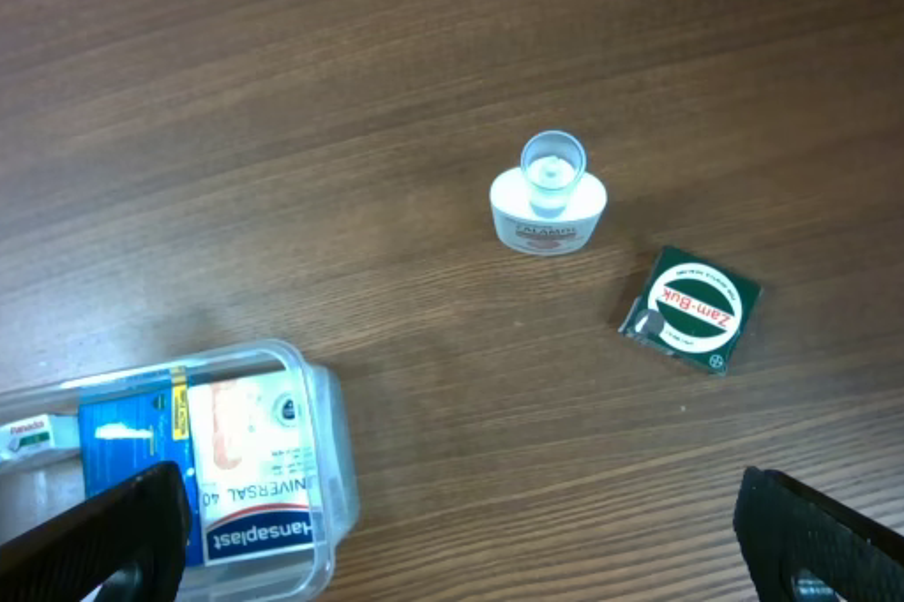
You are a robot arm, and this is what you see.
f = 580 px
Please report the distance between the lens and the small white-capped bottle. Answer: Approximately 11.2 inches.
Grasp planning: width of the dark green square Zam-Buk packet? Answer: Approximately 2.5 inches.
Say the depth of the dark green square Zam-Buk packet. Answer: Approximately 14.0 inches.
